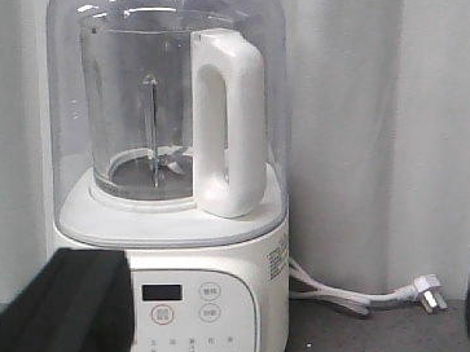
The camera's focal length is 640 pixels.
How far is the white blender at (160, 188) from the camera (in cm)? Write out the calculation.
Physical span ~ 20.5 cm
Edge pixels: (52, 190), (286, 187)
Span in pixels = sqrt((286 - 52)**2 + (190 - 187)**2) = 234 px
Distance from the camera = focal length * physical span / span in pixels = 640 * 20.5 / 234 = 56.1 cm
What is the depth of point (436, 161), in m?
0.699
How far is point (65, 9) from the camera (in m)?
0.514
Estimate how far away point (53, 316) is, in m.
0.087
